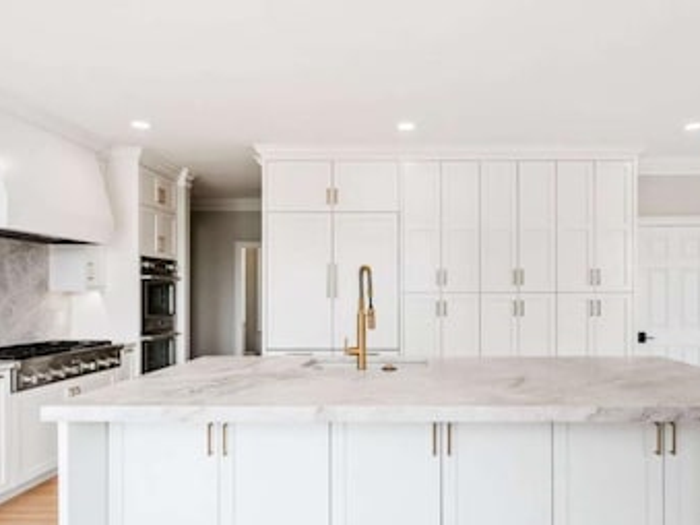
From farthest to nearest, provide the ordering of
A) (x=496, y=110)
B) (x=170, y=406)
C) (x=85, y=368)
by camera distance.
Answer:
(x=85, y=368) > (x=496, y=110) > (x=170, y=406)

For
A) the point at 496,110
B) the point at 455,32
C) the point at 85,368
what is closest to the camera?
the point at 455,32

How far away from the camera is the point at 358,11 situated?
2628 mm

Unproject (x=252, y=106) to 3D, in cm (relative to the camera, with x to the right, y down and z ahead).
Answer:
(-61, -102, 409)

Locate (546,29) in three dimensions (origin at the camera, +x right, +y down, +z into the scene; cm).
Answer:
(92, -108, 272)

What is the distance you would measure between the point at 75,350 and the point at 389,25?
329 cm

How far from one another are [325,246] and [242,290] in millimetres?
3105

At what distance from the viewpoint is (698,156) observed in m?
5.20

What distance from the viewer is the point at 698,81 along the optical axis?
3291 mm

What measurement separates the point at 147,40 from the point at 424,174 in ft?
8.65

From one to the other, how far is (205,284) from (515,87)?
557 cm

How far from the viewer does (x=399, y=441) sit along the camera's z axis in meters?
2.35

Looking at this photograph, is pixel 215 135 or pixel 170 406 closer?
pixel 170 406

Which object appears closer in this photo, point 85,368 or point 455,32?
point 455,32

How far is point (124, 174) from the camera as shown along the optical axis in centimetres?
544

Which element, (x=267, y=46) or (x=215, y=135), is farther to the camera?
(x=215, y=135)

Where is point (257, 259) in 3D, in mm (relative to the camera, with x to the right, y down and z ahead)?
(-1234, -37, 8586)

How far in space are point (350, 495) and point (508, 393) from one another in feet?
2.45

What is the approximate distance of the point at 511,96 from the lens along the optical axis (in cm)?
368

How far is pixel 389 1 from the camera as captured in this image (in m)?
2.52

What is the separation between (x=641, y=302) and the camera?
541cm

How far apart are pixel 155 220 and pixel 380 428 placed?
159 inches

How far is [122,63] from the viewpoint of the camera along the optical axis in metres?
3.38
